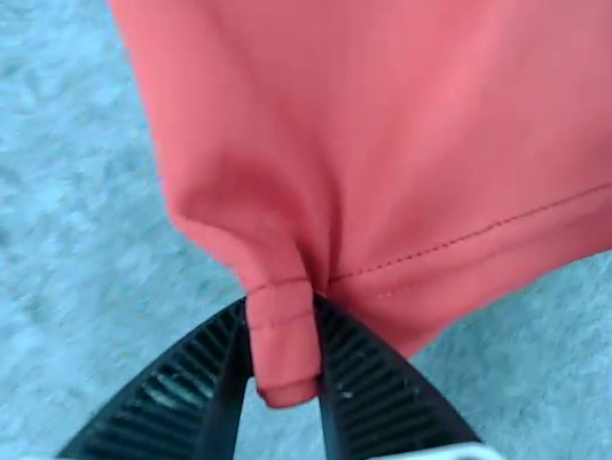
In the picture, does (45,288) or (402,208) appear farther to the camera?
(45,288)

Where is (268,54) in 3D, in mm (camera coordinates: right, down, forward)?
(-11, -52, 155)

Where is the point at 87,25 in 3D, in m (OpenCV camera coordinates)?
(-0.099, -0.093, 0.236)

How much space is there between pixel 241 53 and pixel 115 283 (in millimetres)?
119

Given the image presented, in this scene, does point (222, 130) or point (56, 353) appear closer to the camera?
point (222, 130)

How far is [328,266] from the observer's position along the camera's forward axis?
0.154 meters

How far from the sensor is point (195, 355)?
0.354ft

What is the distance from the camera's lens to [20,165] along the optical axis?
0.222m

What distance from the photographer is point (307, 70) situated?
6.21 inches

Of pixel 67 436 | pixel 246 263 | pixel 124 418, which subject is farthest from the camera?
pixel 67 436

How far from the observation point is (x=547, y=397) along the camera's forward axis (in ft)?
0.809

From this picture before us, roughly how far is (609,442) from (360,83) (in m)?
0.212

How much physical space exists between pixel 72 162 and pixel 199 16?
10.8 centimetres

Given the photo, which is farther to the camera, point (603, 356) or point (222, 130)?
point (603, 356)

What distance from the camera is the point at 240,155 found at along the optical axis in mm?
149

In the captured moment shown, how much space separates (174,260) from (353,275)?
10.0cm

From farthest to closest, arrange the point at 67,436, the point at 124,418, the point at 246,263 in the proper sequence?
the point at 67,436 → the point at 246,263 → the point at 124,418

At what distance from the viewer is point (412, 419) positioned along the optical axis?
9.0cm

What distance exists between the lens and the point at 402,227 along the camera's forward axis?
0.159 metres

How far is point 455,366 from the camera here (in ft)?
0.794

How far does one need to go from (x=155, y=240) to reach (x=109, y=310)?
0.035 metres

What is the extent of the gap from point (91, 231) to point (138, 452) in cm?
15.8

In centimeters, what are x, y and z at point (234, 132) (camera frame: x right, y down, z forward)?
(-2.1, -2.8, 14.9)
